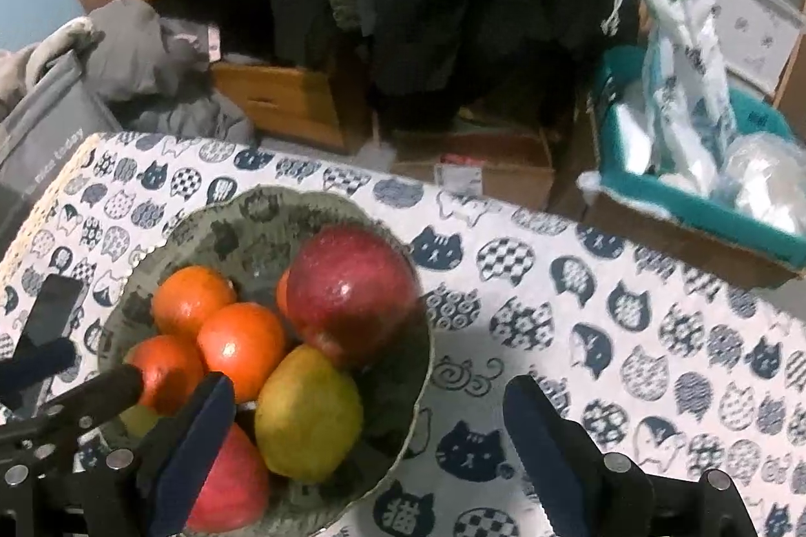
Copying the photo's arrangement of the large orange near <170, 366> and the red apple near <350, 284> onto a shelf, which side would the large orange near <170, 366> occupy, right or left?
left

If the wrist camera were rolled a full turn about its viewing axis before the shot, which side of the red apple would the large orange near <170, 366> appear on, right or left?
left

